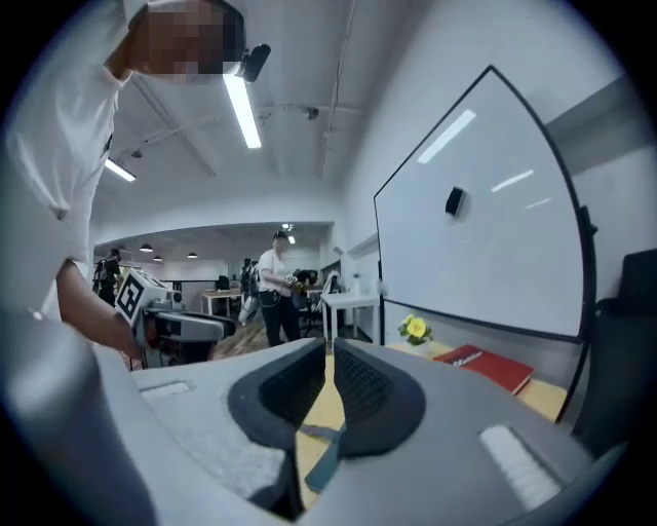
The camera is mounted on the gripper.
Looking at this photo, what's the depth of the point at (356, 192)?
91.6 in.
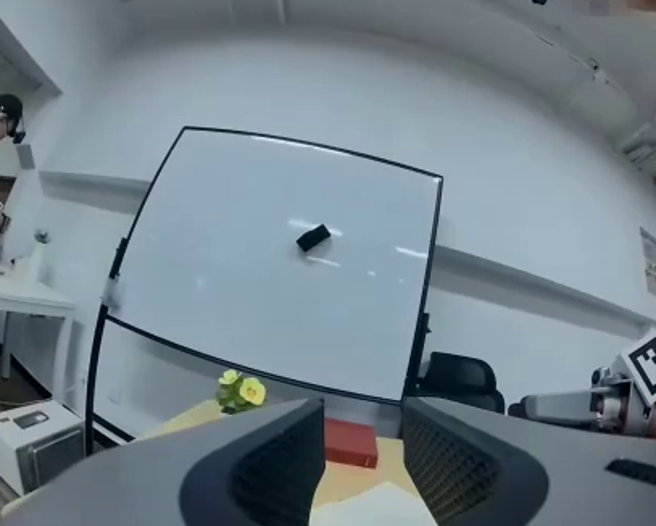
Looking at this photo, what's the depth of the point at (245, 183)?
37.9 in.
